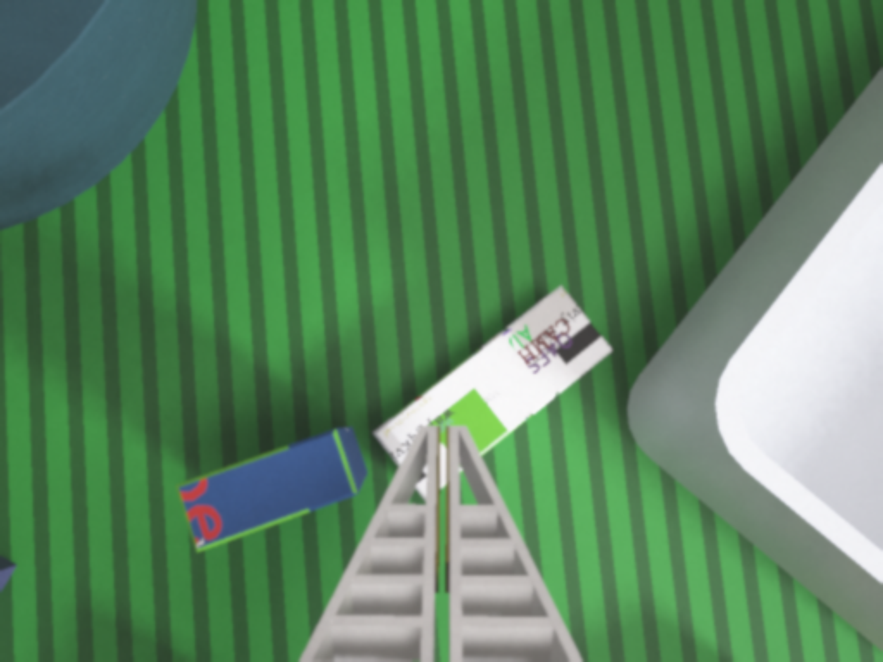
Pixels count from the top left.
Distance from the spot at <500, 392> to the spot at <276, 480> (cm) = 8
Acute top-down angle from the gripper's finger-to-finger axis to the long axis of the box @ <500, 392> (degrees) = 39
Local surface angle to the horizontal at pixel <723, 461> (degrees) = 90
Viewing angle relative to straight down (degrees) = 8
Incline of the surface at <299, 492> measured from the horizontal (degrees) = 0
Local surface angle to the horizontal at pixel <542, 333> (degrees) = 0
